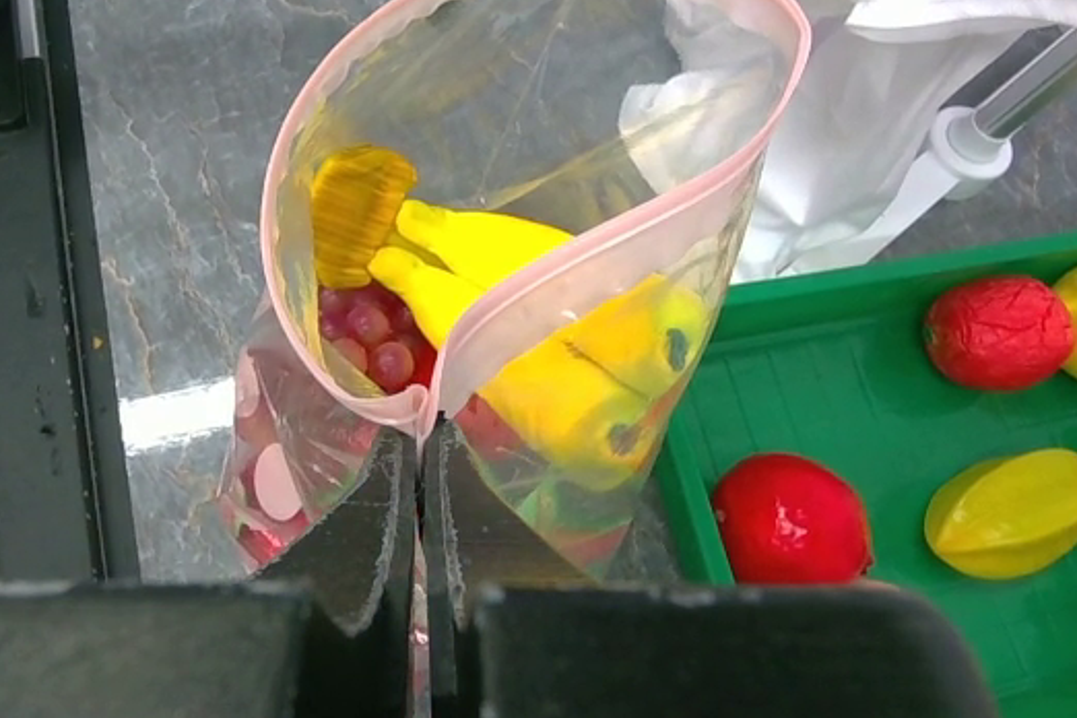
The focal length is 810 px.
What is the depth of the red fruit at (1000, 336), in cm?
45.2
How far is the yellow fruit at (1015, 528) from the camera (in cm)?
41.5
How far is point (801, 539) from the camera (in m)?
0.369
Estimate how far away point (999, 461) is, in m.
0.430
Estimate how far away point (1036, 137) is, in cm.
56.3
